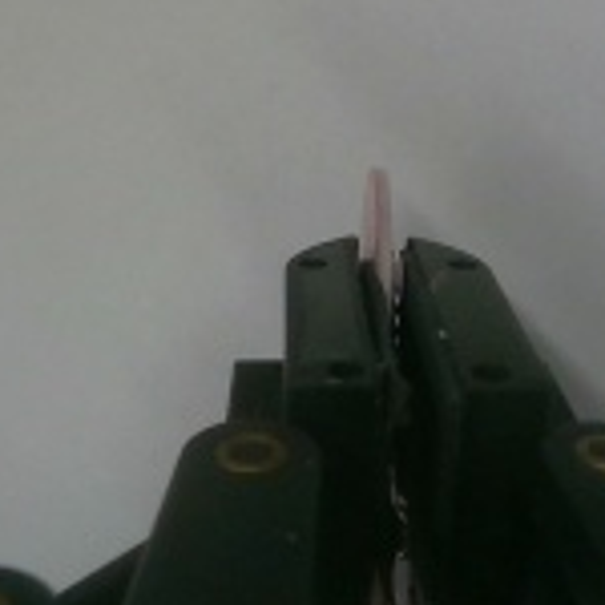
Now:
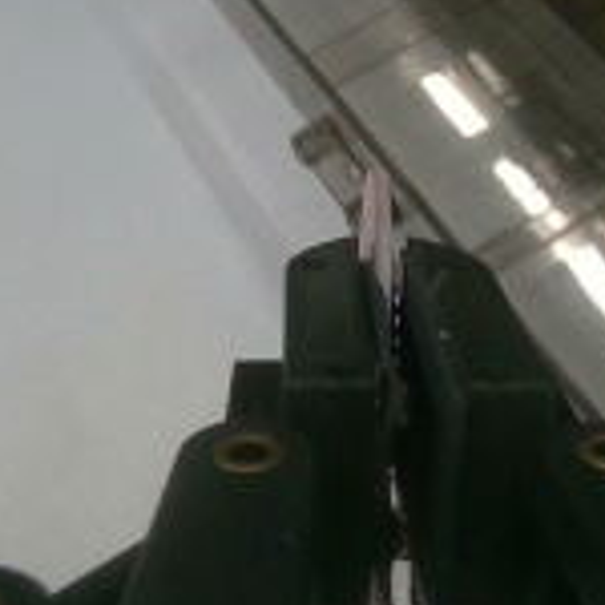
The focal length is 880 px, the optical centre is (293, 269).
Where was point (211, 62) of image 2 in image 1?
out of view
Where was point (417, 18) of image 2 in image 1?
out of view
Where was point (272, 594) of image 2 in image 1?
on the gripper
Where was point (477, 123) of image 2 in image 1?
out of view
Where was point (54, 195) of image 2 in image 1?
out of view
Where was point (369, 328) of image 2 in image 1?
on the gripper
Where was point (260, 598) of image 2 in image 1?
on the gripper
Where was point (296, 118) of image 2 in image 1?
out of view
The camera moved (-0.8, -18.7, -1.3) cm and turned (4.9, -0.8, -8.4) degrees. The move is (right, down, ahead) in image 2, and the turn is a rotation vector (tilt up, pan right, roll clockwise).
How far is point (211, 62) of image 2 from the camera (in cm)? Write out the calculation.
Match in image 1: out of view, so can't triangulate
Estimated depth ≈ 29.8 cm
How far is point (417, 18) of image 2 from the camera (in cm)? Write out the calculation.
Match in image 1: out of view, so can't triangulate
Estimated depth ≈ 30.2 cm
